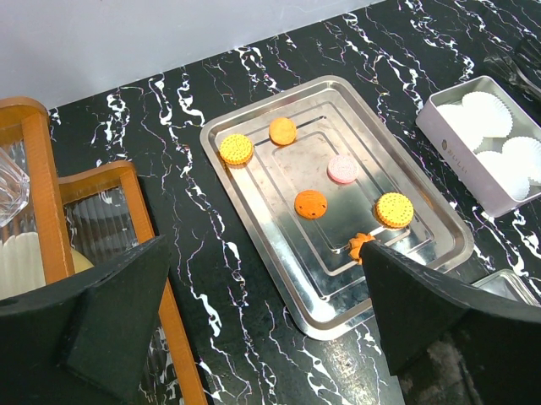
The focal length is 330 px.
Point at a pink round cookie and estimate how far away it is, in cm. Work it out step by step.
Position in the image: (342, 169)
Edges: (328, 169), (357, 169)
Apparent size = 357 - 328 = 29 px
Physical size: about 4.3 cm
Distance = focal length * physical size / apparent size = 330 * 4.3 / 29 = 48.9 cm
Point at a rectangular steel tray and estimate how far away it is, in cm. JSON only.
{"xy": [322, 286], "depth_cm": 40.6}
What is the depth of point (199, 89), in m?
0.540
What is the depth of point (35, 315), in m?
0.061
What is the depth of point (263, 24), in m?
0.569
